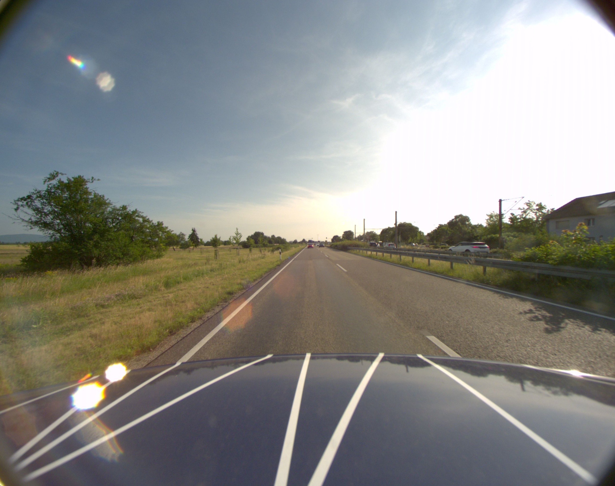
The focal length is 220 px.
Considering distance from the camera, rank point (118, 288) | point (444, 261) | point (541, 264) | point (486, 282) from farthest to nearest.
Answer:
point (118, 288) > point (444, 261) > point (486, 282) > point (541, 264)

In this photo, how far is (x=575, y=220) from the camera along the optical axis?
33.8 meters

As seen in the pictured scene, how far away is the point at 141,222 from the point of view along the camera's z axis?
21090mm

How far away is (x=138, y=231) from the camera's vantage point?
839 inches

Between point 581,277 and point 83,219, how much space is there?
24104mm

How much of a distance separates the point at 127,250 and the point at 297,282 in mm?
15707

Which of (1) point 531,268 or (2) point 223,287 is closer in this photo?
(1) point 531,268

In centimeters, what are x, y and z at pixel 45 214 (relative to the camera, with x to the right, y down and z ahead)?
(-1789, -212, 1468)

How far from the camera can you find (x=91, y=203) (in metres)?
15.7

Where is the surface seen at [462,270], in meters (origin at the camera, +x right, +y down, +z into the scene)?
(7.59, 1.25, 10.67)

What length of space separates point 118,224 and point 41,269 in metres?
5.10

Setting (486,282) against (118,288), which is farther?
(118,288)

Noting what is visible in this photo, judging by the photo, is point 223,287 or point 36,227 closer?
point 223,287

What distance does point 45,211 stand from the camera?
49.1ft

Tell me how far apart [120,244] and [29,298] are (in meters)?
8.24

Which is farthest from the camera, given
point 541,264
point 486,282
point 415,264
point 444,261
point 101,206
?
point 101,206

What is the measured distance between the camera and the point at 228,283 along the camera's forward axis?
971cm

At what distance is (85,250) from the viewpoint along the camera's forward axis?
50.1 ft

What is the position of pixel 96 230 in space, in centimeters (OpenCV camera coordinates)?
(-1636, -112, 1662)

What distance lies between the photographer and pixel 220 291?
25.9 feet

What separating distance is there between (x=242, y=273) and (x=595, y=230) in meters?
49.4

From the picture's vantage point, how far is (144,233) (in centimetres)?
2150

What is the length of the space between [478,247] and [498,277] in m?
15.2
